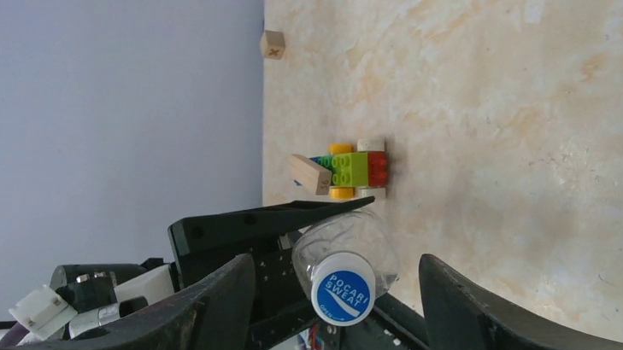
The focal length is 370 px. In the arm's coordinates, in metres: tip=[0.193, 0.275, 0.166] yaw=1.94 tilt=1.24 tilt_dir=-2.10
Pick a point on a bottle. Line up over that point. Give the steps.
Bottle: at (343, 253)
Going straight down, the gripper lands at: (560, 237)
Error right in the picture ≈ -0.023 m
Error up in the picture ≈ -0.003 m
Picture right, in the arm's axes = (cos(yaw), sin(yaw)) = (cos(1.94), sin(1.94)) = (-0.361, 0.933)
Picture up, in the arm's axes = (-sin(yaw), cos(yaw)) = (-0.933, -0.361)
Move = error right × picture right + error up × picture up = -0.023 × (-0.361, 0.933) + (-0.003) × (-0.933, -0.361) = (0.011, -0.020) m
Goal = tip + move = (0.193, 0.275) + (0.011, -0.020) = (0.204, 0.255) m
Distance to move = √(0.011² + (-0.020)²) = 0.023 m
Already lined up (within 0.02 m)? 0.023 ≥ 0.02, so no
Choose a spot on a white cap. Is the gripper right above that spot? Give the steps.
White cap: at (343, 288)
Going straight down, the gripper lands at: (560, 237)
Error right in the picture ≈ -0.014 m
Error up in the picture ≈ -0.017 m
Picture right, in the arm's axes = (cos(yaw), sin(yaw)) = (cos(1.94), sin(1.94)) = (-0.361, 0.933)
Picture up, in the arm's axes = (-sin(yaw), cos(yaw)) = (-0.933, -0.361)
Move = error right × picture right + error up × picture up = -0.014 × (-0.361, 0.933) + (-0.017) × (-0.933, -0.361) = (0.021, -0.007) m
Goal = tip + move = (0.193, 0.275) + (0.021, -0.007) = (0.214, 0.268) m
Distance to move = √(0.021² + (-0.007)²) = 0.022 m
Lined up (within 0.02 m)? 0.022 ≥ 0.02, so no
